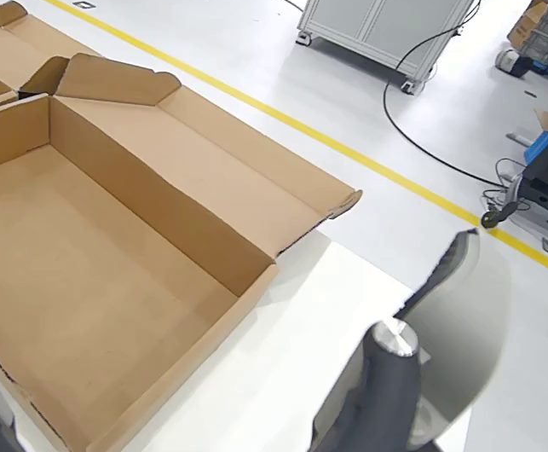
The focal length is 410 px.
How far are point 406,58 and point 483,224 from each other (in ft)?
3.996

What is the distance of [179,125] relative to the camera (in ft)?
1.870

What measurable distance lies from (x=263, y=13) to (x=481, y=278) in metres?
3.402

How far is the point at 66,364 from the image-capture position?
294mm

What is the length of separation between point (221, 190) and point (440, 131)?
7.577ft

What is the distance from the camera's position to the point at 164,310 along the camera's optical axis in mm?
361

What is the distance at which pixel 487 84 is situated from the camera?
341.5 centimetres

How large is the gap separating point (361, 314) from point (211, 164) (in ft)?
0.782

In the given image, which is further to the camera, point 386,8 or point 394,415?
point 386,8

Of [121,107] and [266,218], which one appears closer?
[266,218]

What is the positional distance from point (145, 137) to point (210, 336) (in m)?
0.266

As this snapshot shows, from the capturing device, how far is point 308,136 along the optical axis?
1.951m

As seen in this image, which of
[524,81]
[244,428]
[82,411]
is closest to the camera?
[82,411]

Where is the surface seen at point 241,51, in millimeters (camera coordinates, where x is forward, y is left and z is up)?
(2434, 204, 1052)

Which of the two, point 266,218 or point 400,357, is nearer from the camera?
point 400,357

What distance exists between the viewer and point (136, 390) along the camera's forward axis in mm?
304

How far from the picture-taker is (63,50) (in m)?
0.621

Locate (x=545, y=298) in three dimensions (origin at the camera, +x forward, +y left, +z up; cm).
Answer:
(165.8, -97.7, -26.3)

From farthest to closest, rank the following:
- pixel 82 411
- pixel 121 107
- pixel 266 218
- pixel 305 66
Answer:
pixel 305 66, pixel 121 107, pixel 266 218, pixel 82 411

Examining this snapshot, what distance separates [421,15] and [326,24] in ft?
1.768

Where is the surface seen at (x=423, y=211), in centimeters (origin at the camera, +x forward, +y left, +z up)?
(181.3, -59.8, 6.2)

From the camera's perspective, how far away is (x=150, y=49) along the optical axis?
2102 millimetres

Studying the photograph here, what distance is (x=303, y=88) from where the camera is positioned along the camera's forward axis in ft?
7.634
